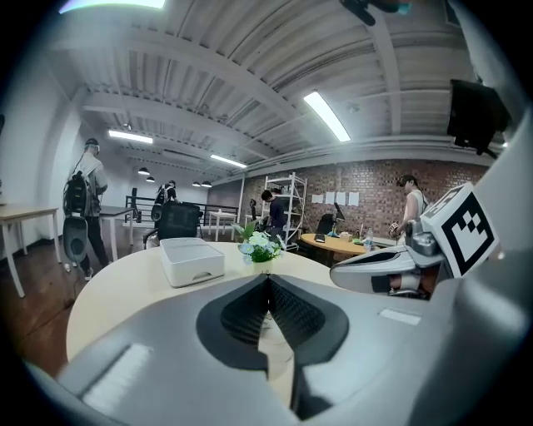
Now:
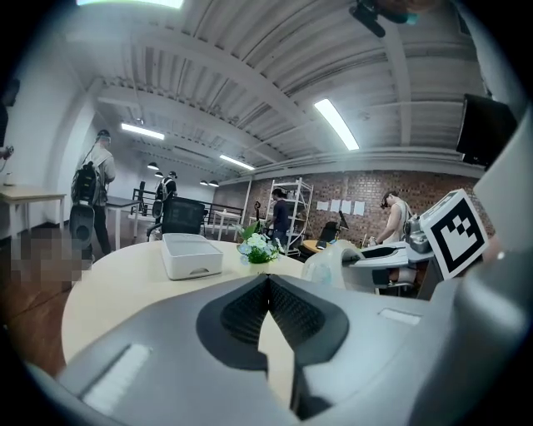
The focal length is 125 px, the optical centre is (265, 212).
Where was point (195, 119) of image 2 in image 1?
[183, 120]
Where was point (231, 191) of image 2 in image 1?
[225, 191]
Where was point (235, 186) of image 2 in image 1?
[228, 185]
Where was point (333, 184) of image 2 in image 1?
[326, 176]
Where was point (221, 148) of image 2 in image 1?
[211, 148]
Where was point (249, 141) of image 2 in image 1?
[239, 138]
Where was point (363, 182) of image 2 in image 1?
[356, 173]
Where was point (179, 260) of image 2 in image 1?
[180, 266]
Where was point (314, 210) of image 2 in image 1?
[309, 203]
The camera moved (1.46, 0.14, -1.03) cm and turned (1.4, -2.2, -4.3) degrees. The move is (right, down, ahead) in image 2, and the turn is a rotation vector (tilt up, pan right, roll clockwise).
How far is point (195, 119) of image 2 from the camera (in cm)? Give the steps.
Same point in image 1: (183, 120)
Lens distortion: too large to triangulate
Depth by eye ≈ 211.2 cm
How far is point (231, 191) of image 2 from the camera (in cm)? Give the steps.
Same point in image 1: (225, 191)
Lens distortion: small
Corrected for the turn = (225, 191) rotated by (-1.4, 2.2, 4.3) degrees = (232, 192)
Disparity in x = 232 - 231 = 1 px, too small to triangulate
Depth by eye ≈ 540.1 cm
